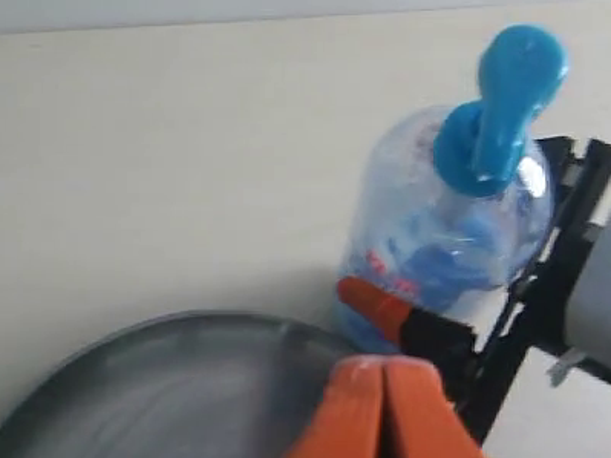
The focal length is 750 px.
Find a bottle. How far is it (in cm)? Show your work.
Pixel: (457, 196)
Opposite edges: (389, 132), (552, 195)
Size in the image = sqrt((552 - 389)^2 + (195 - 132)^2) = 175 px
Actual size ≈ 7.6 cm
Depth = focal length * actual size / size in the image = 750 * 7.6 / 175 = 32.6 cm
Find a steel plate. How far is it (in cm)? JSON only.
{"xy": [133, 452], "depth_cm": 38.2}
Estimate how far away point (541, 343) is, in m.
0.334
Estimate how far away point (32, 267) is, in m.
0.423
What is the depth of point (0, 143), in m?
0.462
